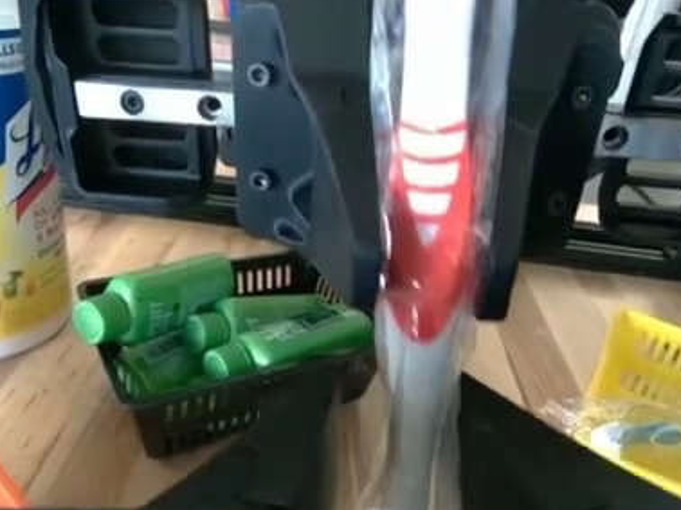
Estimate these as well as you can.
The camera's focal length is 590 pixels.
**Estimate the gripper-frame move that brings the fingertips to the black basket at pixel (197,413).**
left 7.8 cm, down 9.3 cm, forward 15.1 cm

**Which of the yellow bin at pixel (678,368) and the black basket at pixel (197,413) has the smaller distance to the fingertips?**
the black basket

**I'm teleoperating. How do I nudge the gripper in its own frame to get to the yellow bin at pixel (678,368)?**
right 20.5 cm, down 10.9 cm, forward 23.3 cm

